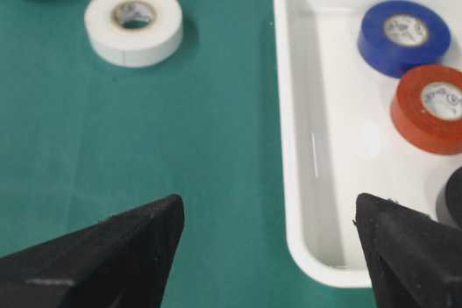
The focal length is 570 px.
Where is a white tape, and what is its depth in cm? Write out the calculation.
Location: (133, 19)
Endpoints: (86, 27), (181, 23)
Span in pixels = sqrt((181 - 86)^2 + (27 - 23)^2) = 95 px
Physical span ≈ 7.2 cm
Depth = focal length * physical span / span in pixels = 570 * 7.2 / 95 = 43.2 cm
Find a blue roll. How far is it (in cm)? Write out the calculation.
Location: (404, 37)
Endpoints: (360, 52), (441, 19)
Span in pixels = sqrt((441 - 360)^2 + (52 - 19)^2) = 87 px
Physical span ≈ 7.4 cm
Depth = focal length * physical span / span in pixels = 570 * 7.4 / 87 = 48.5 cm
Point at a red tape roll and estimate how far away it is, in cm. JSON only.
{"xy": [441, 108], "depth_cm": 42.8}
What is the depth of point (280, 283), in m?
0.36
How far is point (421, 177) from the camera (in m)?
0.41
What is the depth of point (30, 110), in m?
0.42
